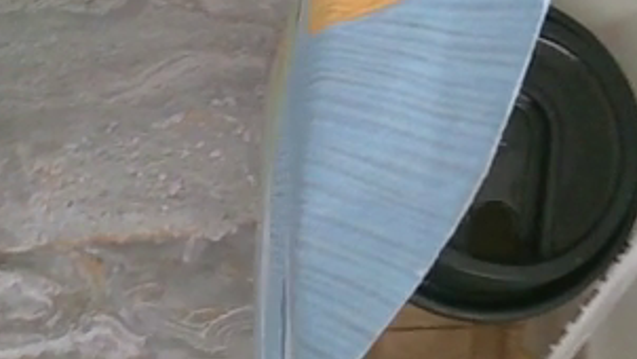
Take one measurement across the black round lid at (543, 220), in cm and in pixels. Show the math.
Physical span ≈ 6.4 cm
Endpoints: (497, 317), (617, 65)
Span in pixels = sqrt((617 - 497)^2 + (317 - 65)^2) = 279 px
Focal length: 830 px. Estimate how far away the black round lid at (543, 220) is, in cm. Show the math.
Depth = focal length * physical span / span in pixels = 830 * 6.4 / 279 = 19.0 cm
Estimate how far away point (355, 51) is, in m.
0.085
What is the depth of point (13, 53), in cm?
36.7
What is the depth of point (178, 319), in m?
0.353
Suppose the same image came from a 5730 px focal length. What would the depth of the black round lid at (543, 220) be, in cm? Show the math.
Depth = focal length * physical span / span in pixels = 5730 * 6.4 / 279 = 131.4 cm
